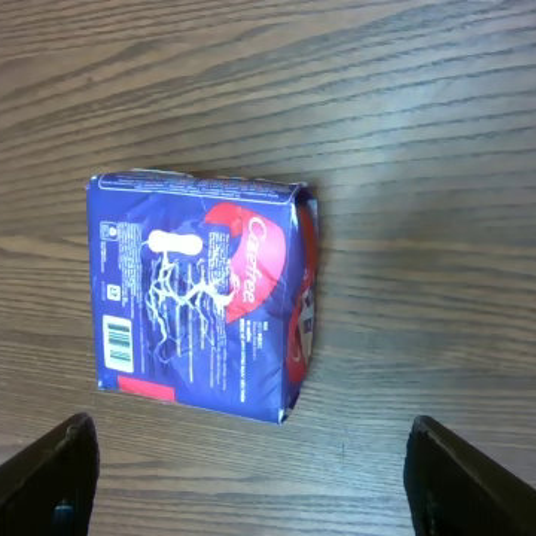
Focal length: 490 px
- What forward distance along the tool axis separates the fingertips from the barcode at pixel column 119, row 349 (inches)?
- 6.2 inches
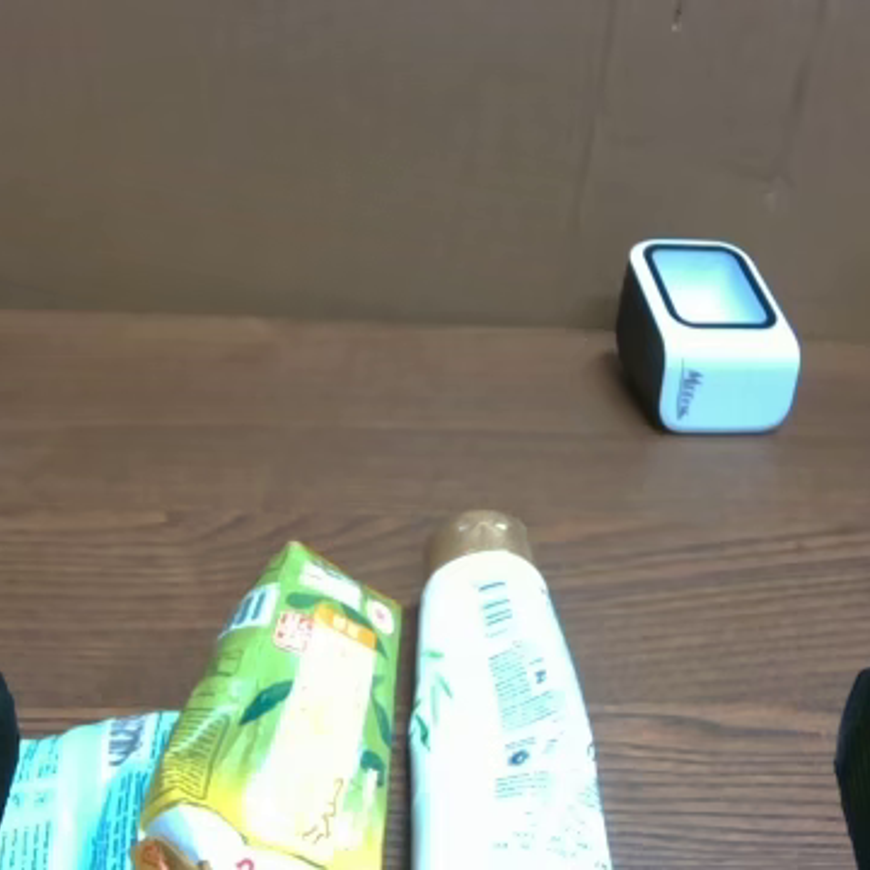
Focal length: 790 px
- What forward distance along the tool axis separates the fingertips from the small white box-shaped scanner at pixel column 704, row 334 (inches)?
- 15.3 inches
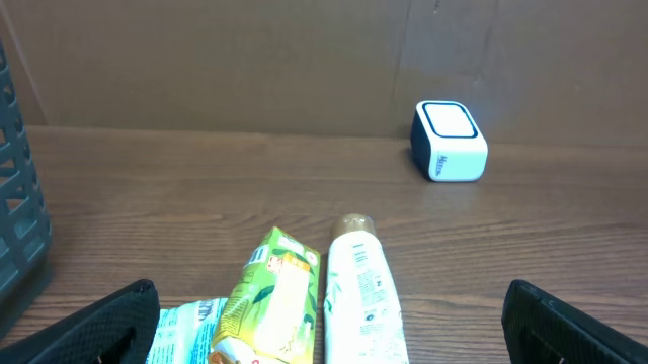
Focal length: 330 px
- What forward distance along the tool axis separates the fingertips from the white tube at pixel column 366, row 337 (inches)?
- 3.4 inches
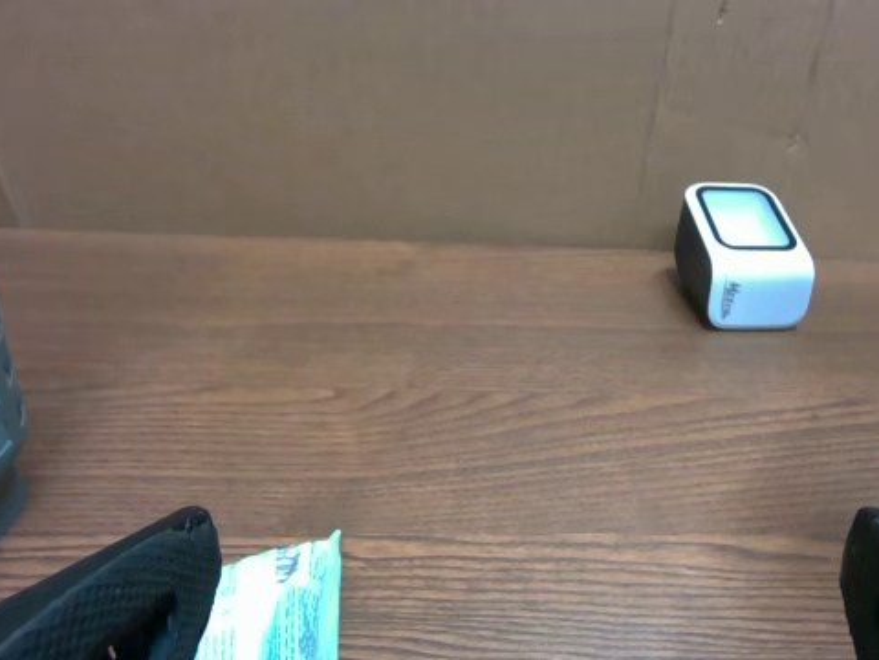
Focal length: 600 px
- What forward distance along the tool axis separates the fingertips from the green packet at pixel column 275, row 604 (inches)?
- 3.5 inches
